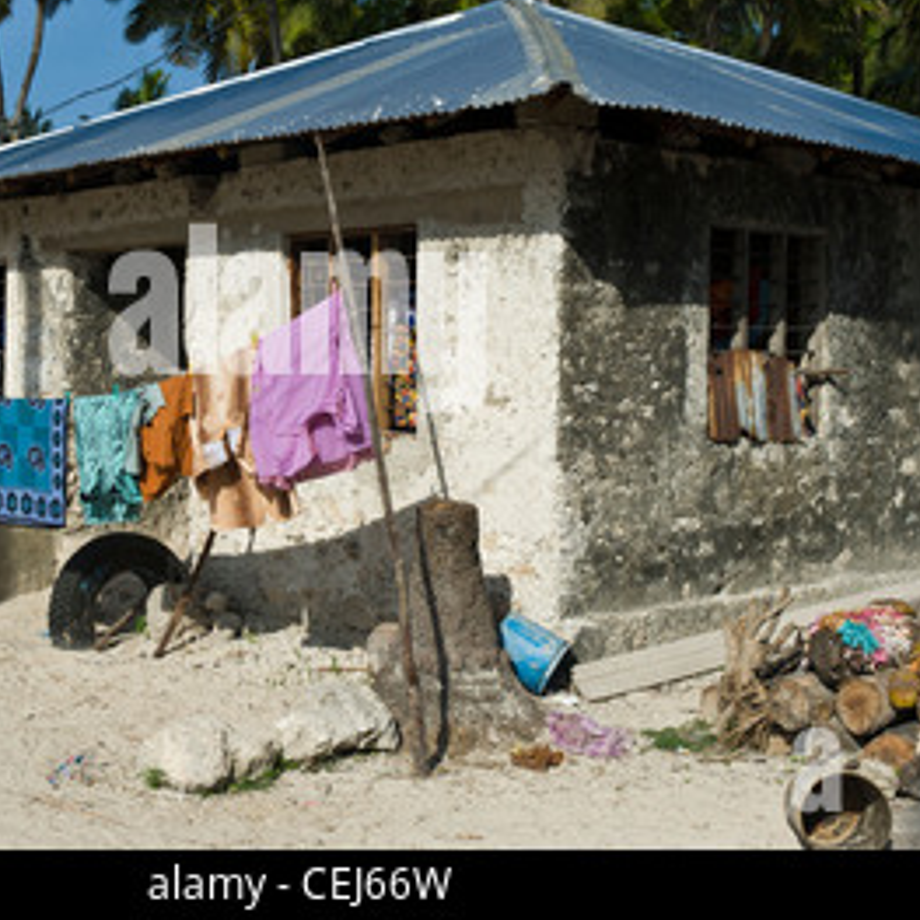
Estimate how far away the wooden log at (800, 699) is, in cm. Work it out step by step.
Endpoints: (766, 702), (834, 702)
True size ≈ 31.0 cm
Apparent size = 834 - 766 = 68 px
Focal length ≈ 1280 px
Depth = focal length * true size / apparent size = 1280 * 31.0 / 68 = 583.5 cm
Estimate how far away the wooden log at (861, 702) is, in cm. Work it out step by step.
Endpoints: (864, 675), (864, 738)
True size ≈ 27.3 cm
Apparent size = 738 - 675 = 63 px
Depth = focal length * true size / apparent size = 1280 * 27.3 / 63 = 554.7 cm
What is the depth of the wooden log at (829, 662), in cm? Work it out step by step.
Endpoints: (810, 633), (839, 685)
True size ≈ 28.4 cm
Apparent size = sqrt((839 - 810)^2 + (685 - 633)^2) = 60 px
Depth = focal length * true size / apparent size = 1280 * 28.4 / 60 = 605.9 cm
